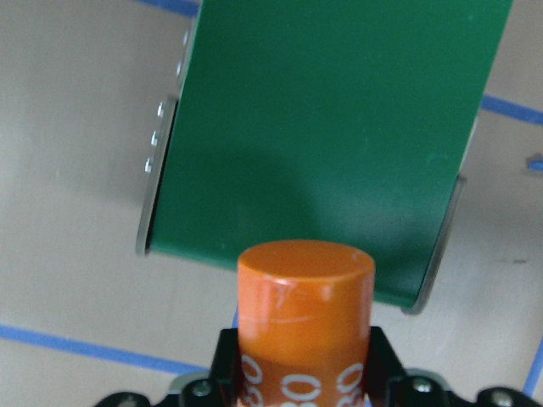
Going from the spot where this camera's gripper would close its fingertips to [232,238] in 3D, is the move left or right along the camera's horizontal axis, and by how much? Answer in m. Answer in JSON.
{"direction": "left", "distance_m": 0.034}

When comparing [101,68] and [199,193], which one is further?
[101,68]

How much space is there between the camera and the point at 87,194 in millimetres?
265

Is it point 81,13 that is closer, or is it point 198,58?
point 198,58

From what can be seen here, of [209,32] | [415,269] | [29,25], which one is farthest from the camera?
[29,25]

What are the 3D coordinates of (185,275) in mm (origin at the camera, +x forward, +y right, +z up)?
(277, -63, -51)

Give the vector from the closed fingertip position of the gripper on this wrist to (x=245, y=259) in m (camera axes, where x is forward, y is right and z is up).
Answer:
(-0.021, -0.022, 0.038)

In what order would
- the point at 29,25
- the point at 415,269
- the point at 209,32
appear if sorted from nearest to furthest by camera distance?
the point at 209,32 < the point at 415,269 < the point at 29,25

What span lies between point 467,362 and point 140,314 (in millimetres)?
251

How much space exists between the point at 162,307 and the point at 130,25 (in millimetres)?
191

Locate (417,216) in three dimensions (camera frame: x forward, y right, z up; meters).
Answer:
(0.207, 0.075, -0.007)

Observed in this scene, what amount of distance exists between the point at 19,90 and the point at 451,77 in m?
0.260

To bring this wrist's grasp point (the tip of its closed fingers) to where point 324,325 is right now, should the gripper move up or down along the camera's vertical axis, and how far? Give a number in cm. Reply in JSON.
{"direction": "up", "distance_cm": 2.0}

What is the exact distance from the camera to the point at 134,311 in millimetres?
279

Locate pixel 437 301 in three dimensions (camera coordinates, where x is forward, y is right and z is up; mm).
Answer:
(295, 122, -74)

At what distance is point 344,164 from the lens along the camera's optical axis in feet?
0.660

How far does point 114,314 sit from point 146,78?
0.164 meters

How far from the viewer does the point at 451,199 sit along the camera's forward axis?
207mm

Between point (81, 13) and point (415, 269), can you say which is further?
point (81, 13)

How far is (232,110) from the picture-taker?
7.62 inches

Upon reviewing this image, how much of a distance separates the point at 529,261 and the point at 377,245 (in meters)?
0.165

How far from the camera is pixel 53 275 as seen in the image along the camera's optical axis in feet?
0.889

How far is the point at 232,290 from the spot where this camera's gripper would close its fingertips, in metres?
0.129

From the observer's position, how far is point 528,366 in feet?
1.014

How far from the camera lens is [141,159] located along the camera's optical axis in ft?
0.866

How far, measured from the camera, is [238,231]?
203 mm

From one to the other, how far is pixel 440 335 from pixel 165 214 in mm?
229
